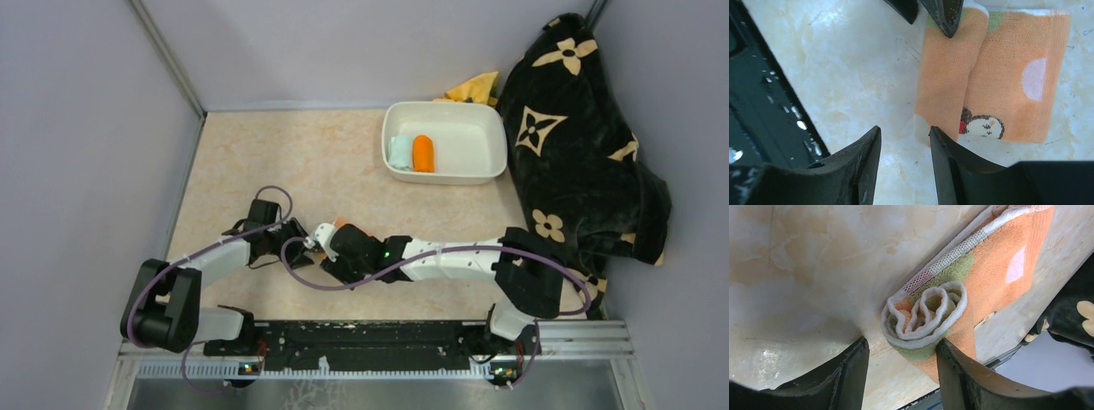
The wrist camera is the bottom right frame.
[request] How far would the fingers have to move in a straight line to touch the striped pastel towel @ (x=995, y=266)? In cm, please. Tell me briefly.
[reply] Looks like 8.5 centimetres.
